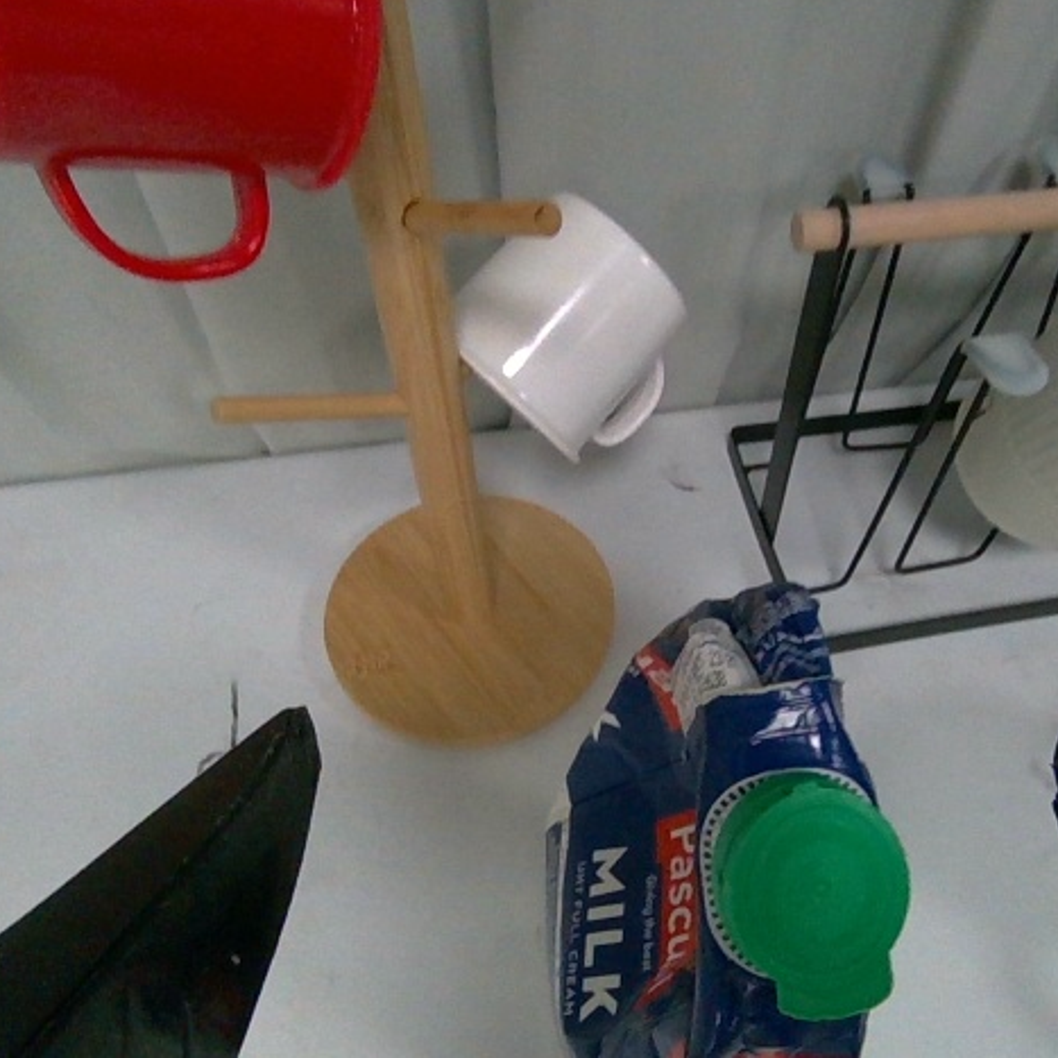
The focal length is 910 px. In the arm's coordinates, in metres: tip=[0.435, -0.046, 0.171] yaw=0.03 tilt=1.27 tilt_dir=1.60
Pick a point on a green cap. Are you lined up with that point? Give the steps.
Green cap: pixel (807, 896)
Spot straight below the gripper: (619, 1008)
Offset right in the picture ≈ 0.025 m
Offset up in the picture ≈ -0.003 m
Picture right, in the arm's axes = (cos(yaw), sin(yaw)) = (cos(0.03), sin(0.03)) = (1.000, 0.030)
Picture up, in the arm's axes = (-sin(yaw), cos(yaw)) = (-0.030, 1.000)
Move = offset right * picture right + offset up * picture up = 0.025 * (1.000, 0.030) + (-0.003) * (-0.030, 1.000) = (0.025, -0.002) m
Goal = tip + move = (0.435, -0.046) + (0.025, -0.002) = (0.460, -0.048) m
Length of the move = sqrt(0.025^2 + (-0.002)^2) = 0.025 m
Lined up (within 0.02 m)? 0.025 >= 0.02, so no
